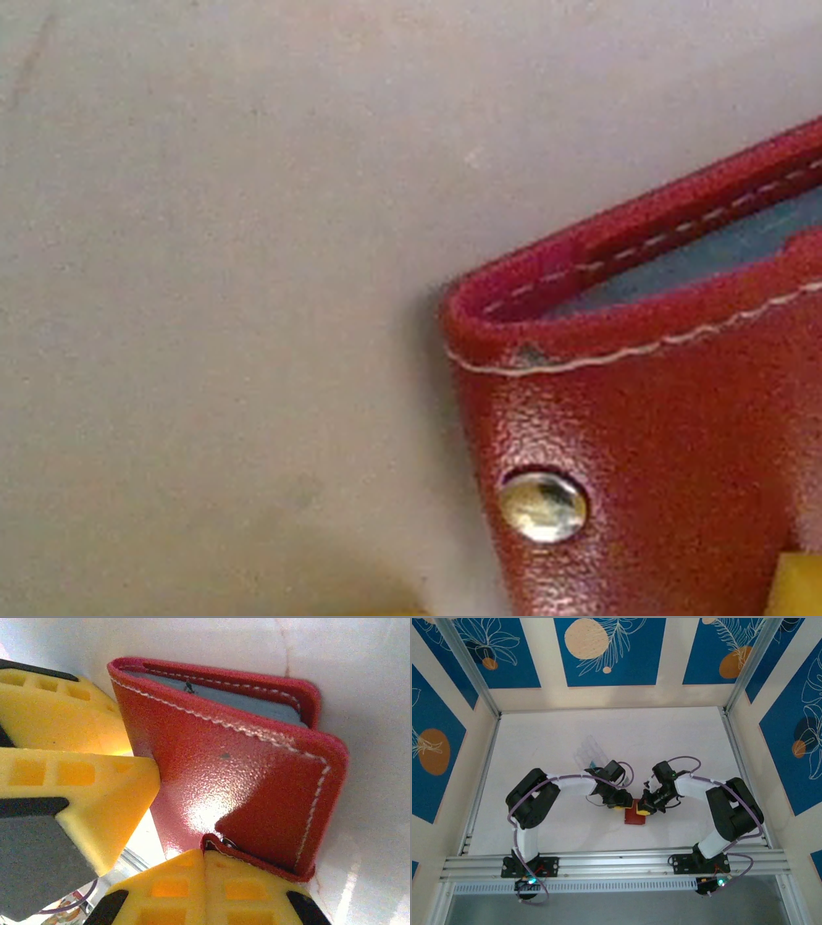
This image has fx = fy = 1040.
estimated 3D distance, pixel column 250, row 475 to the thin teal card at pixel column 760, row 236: 1.5in
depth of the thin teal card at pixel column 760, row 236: 2.8in
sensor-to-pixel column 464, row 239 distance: 2.7in
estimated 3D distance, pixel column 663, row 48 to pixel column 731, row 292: 0.7in
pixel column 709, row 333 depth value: 2.6in
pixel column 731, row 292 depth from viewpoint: 2.6in
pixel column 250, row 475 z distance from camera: 2.7in
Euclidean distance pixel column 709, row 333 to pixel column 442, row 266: 0.7in
